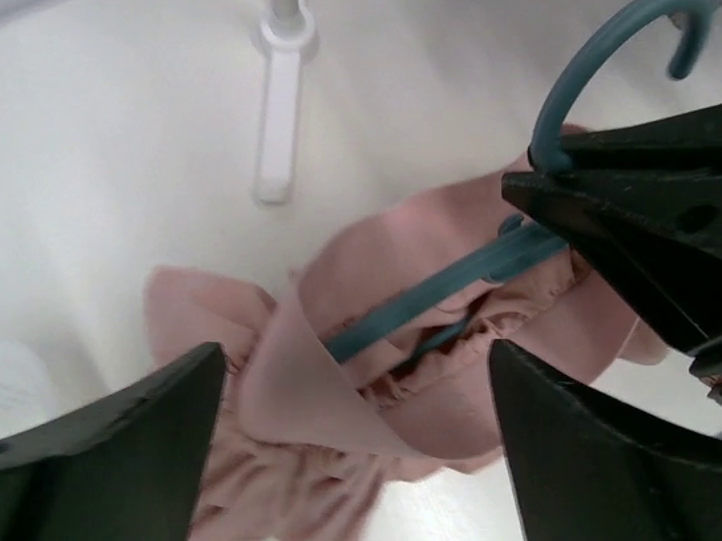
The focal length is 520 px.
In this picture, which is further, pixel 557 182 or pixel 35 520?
pixel 557 182

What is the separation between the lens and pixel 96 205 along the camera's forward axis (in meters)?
0.501

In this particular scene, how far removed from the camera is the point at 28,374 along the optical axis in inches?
15.03

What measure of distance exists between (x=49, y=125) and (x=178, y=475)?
0.537 m

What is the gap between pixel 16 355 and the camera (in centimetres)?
36.9

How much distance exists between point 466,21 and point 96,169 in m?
0.410

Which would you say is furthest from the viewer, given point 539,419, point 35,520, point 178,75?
point 178,75

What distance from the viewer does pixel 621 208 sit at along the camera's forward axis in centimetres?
14.4

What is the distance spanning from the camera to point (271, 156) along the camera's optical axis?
1.614 feet

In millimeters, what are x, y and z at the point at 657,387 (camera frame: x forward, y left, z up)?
(456, -266, -105)

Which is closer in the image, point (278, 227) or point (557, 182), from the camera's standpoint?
point (557, 182)

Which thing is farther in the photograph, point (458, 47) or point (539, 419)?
point (458, 47)

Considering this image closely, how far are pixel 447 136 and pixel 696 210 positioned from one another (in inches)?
15.96

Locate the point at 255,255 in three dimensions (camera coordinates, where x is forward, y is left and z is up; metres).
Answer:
(0.486, 0.099, 0.014)

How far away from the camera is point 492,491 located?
43.5cm

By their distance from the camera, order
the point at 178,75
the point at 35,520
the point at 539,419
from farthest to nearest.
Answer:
the point at 178,75 → the point at 539,419 → the point at 35,520

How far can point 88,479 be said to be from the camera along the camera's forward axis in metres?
0.071

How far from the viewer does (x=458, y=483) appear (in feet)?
1.433

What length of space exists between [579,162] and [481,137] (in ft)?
1.195

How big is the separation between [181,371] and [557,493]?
0.264 ft

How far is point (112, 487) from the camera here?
0.256ft

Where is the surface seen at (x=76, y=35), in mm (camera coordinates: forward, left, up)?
(549, 303, 251)

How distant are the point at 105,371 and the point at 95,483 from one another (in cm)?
43.8
